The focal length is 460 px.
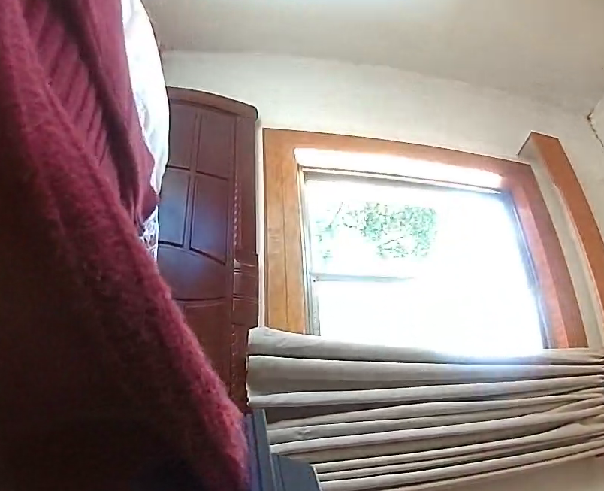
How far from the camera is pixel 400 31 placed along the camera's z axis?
7.488 feet

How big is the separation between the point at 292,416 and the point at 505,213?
1595 mm

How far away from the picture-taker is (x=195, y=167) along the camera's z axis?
66.82 inches

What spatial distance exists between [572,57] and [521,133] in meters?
0.68

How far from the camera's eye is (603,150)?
2629 millimetres

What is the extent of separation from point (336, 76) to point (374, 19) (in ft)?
1.26

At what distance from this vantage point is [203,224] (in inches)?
62.23

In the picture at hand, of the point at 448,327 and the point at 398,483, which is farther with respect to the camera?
the point at 448,327

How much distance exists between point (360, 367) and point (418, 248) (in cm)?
78.5

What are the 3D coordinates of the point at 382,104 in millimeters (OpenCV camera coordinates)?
(432, -732, 2304)

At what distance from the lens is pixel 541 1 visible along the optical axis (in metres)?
2.04

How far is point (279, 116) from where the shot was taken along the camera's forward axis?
210.4 centimetres

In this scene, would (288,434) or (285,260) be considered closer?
(288,434)

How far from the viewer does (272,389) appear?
1339 millimetres

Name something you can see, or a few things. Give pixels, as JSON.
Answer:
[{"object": "sweater", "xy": [51, 215]}]

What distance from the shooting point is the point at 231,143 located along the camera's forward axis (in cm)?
184.8

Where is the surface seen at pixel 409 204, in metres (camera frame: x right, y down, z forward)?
(0.512, -0.197, 2.141)

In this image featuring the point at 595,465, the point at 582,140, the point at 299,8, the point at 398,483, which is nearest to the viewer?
the point at 398,483
